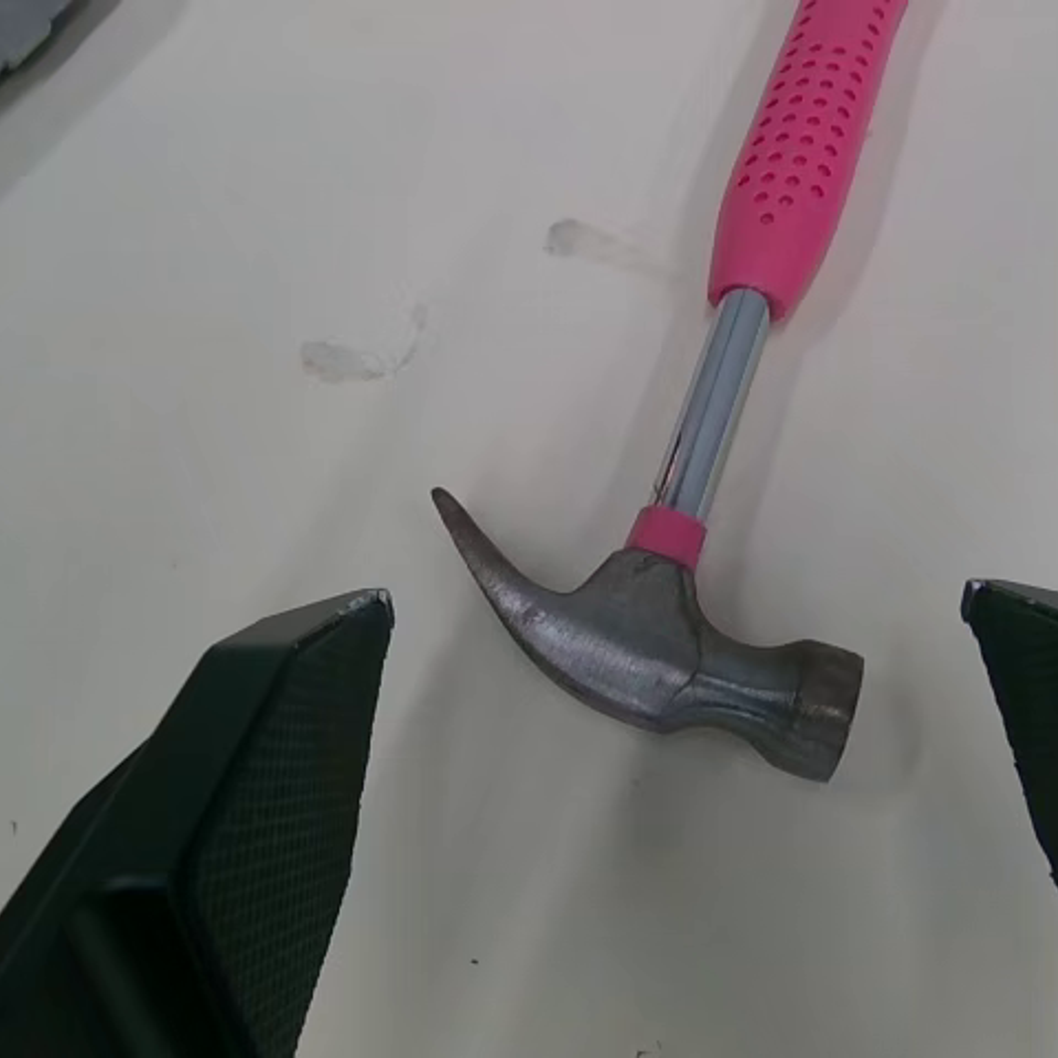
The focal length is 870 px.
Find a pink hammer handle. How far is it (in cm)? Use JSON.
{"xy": [783, 203], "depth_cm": 15.3}
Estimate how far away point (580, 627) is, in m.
0.13
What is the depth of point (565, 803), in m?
0.14
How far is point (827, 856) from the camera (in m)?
0.13
